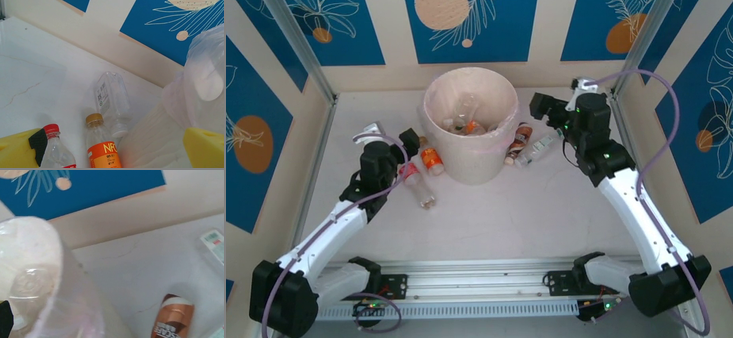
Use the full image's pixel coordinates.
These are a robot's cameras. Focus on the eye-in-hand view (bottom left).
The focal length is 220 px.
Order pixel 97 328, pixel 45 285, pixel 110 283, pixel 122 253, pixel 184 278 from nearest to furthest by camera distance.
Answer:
pixel 97 328 → pixel 45 285 → pixel 184 278 → pixel 110 283 → pixel 122 253

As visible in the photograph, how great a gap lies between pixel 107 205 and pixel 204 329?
0.350 metres

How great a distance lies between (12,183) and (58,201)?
118 mm

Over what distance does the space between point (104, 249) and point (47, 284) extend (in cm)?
26.8

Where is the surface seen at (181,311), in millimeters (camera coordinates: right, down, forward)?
(119, 99, 387)

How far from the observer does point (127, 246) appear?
60.8 cm

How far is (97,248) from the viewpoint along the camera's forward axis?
65.5 cm

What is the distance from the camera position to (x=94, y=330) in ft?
0.745

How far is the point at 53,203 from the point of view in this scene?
1.870 feet

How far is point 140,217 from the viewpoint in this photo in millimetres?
584

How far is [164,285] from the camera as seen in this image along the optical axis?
19.38 inches

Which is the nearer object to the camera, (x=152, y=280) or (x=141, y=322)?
(x=141, y=322)

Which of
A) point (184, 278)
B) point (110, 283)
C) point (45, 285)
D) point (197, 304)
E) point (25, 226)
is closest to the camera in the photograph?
point (25, 226)

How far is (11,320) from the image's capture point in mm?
100

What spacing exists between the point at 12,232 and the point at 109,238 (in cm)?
35.3

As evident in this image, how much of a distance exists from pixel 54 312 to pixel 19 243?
0.673 feet

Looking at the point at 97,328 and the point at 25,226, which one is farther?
the point at 25,226

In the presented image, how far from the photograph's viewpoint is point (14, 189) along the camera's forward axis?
544mm

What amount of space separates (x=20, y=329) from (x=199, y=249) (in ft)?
1.338

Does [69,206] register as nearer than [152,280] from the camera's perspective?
No

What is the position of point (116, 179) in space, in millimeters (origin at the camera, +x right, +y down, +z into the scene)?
(9, -173, 498)

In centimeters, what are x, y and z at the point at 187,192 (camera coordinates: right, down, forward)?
(18.0, -14.5, 51.1)

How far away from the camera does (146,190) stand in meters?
0.515
